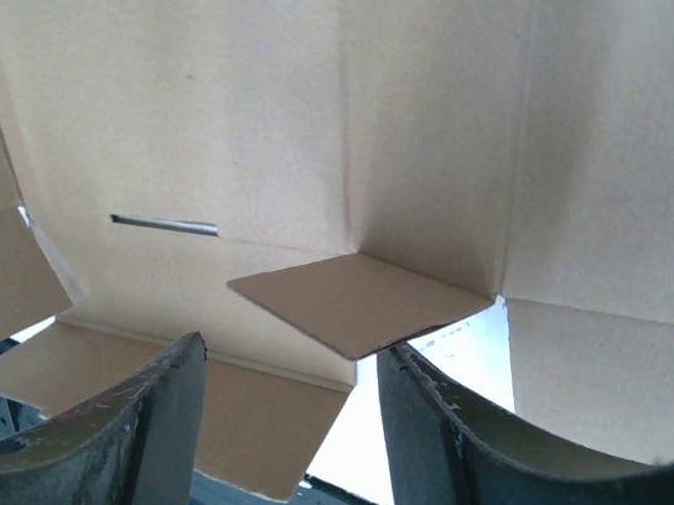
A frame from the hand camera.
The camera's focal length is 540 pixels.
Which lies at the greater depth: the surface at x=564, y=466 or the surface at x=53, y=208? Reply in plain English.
As for the surface at x=564, y=466 and the surface at x=53, y=208, the farther away is the surface at x=53, y=208.
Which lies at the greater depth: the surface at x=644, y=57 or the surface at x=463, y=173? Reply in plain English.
As for the surface at x=644, y=57 and the surface at x=463, y=173, the farther away is the surface at x=463, y=173.
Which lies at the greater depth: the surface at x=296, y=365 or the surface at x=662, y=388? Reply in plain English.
As for the surface at x=296, y=365 and the surface at x=662, y=388, the farther away is the surface at x=296, y=365.
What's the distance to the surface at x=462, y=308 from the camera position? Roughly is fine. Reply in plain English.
The surface at x=462, y=308 lies at roughly 170 millimeters from the camera.
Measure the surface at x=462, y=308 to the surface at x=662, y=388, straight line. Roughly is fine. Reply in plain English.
The real-world distance between the surface at x=462, y=308 and the surface at x=662, y=388 is approximately 66 millimeters.
